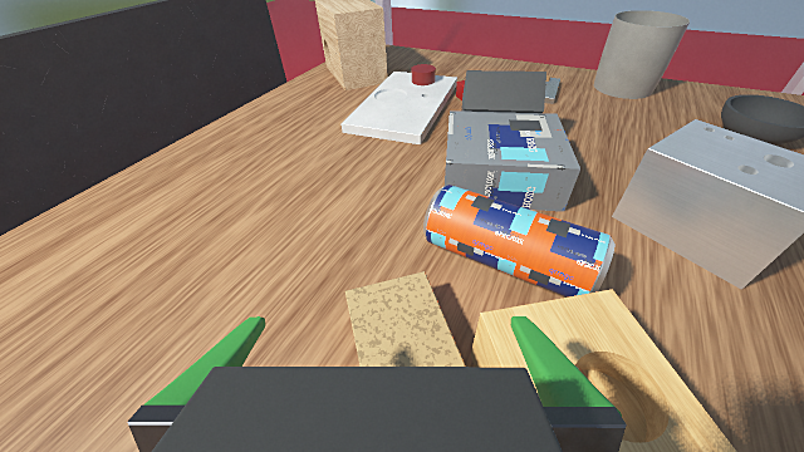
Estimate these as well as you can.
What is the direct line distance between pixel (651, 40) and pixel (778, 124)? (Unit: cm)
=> 17.7
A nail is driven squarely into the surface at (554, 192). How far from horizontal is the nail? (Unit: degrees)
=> 0
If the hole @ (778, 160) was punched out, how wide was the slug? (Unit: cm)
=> 1.8
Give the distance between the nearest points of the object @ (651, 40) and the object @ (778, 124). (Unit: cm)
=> 9.4
